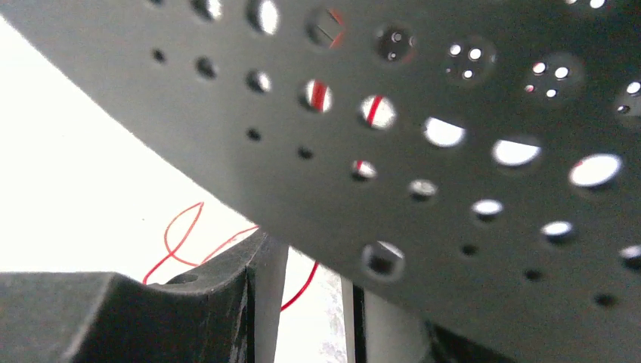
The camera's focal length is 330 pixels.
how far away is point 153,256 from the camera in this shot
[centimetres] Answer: 28.2 centimetres
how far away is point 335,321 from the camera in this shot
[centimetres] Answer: 32.8 centimetres
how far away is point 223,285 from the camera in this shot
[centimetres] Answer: 6.6 centimetres
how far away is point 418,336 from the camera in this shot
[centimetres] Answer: 3.5 centimetres
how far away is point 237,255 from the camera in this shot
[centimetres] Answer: 9.3 centimetres
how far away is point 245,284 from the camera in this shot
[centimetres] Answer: 7.2 centimetres
